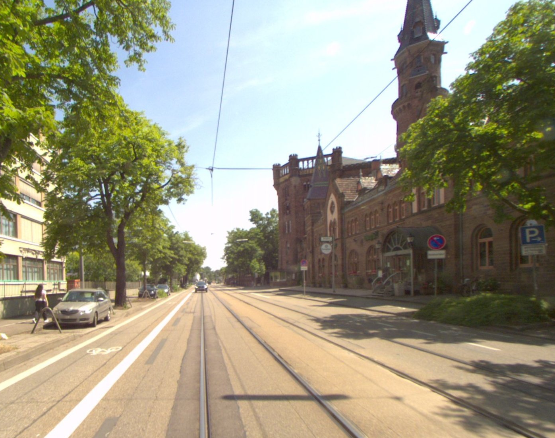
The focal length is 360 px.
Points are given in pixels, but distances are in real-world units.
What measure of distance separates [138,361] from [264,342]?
11.8 ft

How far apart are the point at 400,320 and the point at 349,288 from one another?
2235 centimetres

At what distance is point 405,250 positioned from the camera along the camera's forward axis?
27.3 m

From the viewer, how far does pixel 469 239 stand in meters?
23.1

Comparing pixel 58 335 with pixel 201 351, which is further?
pixel 58 335

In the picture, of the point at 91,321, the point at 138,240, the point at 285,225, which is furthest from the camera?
the point at 285,225

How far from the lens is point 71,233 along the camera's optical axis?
19.6 metres

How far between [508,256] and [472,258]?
95.1 inches

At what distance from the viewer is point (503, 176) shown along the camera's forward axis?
628 inches

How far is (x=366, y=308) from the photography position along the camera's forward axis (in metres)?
20.2

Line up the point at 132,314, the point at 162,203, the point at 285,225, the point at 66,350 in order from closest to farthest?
the point at 66,350, the point at 132,314, the point at 162,203, the point at 285,225

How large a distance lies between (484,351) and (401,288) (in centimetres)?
1530

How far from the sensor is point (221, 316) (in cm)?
1638

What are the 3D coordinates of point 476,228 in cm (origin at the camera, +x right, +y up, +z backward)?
(1041, -76, -2273)

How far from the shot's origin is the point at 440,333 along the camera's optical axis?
37.5 feet

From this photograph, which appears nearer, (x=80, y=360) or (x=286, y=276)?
(x=80, y=360)

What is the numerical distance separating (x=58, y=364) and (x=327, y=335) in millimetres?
7338

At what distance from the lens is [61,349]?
8631 millimetres

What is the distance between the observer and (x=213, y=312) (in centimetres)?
1835

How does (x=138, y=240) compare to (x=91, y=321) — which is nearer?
(x=91, y=321)

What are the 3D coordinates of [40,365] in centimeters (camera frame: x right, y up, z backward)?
(-529, -318, -681)

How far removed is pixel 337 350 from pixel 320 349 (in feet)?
1.25

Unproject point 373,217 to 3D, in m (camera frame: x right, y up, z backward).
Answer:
(7.91, -0.15, -34.70)
